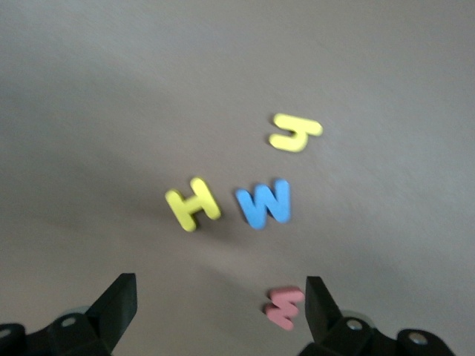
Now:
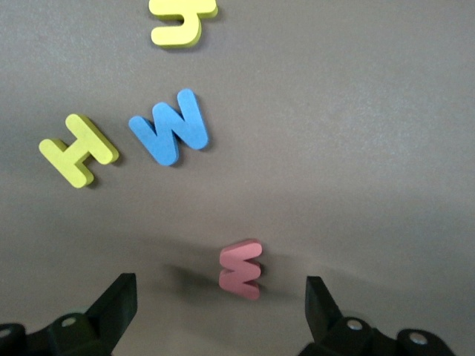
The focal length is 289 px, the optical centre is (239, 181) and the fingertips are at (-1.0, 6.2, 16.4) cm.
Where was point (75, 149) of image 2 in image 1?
[192, 203]
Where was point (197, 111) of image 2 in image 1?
[287, 197]
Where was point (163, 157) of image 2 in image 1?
[254, 222]
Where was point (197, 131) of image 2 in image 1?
[283, 210]
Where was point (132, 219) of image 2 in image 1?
[216, 259]
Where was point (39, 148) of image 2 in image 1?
[166, 197]
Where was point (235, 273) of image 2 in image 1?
[280, 309]
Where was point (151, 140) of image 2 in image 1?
[249, 209]
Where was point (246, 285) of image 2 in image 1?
[286, 319]
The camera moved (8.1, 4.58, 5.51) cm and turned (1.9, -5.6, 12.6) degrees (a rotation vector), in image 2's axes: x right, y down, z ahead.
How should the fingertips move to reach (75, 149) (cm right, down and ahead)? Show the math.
Match in image 1: (192, 203)
Lens distortion: small
Corrected for the turn = (192, 203) rotated by (-1.9, 5.6, -12.6) degrees = (227, 219)
Parallax in x = 227 - 75 = 152 px
Pixels from centre = 227 - 239 = -12 px
Depth = (focal length * move right - pixels from centre * move ahead) / parallax = (289 * 8.1 - (-12) * 5.51) / 152 = (2340.9 - (-66.12)) / 152 = 2407.02 / 152 = 15.8 cm
Right of the camera ~ -9.1 cm
Down from the camera ~ -1.8 cm
Offset = (right, down, depth) - fingertips = (-9.1, -1.8, 15.8) - (-1.0, 6.2, 16.4) = (-8.1, -8.0, -0.6) cm
Is that point where the fingertips would close? no
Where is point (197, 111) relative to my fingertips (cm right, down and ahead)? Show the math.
Match in image 1: (287, 197)
Lens distortion: small
Corrected for the turn = (287, 197) rotated by (-1.9, 5.6, -12.6) degrees = (320, 193)
Parallax in x = 320 - 197 = 123 px
Pixels from centre = 320 - 239 = 81 px
Depth = (focal length * move right - pixels from centre * move ahead) / parallax = (289 * 8.1 - 81 * 5.51) / 123 = (2340.9 - 446.31) / 123 = 1894.59 / 123 = 15.4 cm
Right of the camera = (x - centre x) * depth / focal length = (197 - 239) * 15.4 / 289 = -2.2 cm
Down from the camera = (y - centre y) * depth / focal length = (111 - 181) * 15.4 / 289 = -3.7 cm
Offset = (right, down, depth) - fingertips = (-2.2, -3.7, 15.4) - (-1.0, 6.2, 16.4) = (-1.2, -9.9, -1.0) cm
Is that point where the fingertips would close? no
